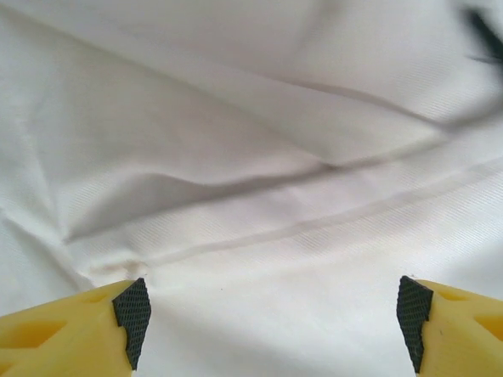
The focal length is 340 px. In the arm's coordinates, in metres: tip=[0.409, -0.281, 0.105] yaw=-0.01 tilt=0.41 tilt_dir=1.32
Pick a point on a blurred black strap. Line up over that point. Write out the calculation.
Blurred black strap: pixel (500, 50)
Going straight down, the gripper lands at: (258, 241)
Error right in the picture: about 0.111 m
Error up in the picture: about 0.086 m
Picture right, in the arm's axes = (cos(yaw), sin(yaw)) = (cos(-0.01), sin(-0.01)) = (1.000, -0.010)
Picture up, in the arm's axes = (-sin(yaw), cos(yaw)) = (0.010, 1.000)
Move = error right * picture right + error up * picture up = 0.111 * (1.000, -0.010) + 0.086 * (0.010, 1.000) = (0.112, 0.085) m
Target = tip + move = (0.409, -0.281) + (0.112, 0.085) = (0.521, -0.196) m
Length of the move = sqrt(0.112^2 + 0.085^2) = 0.141 m
Lined up already (within 0.02 m)? 0.141 >= 0.02, so no
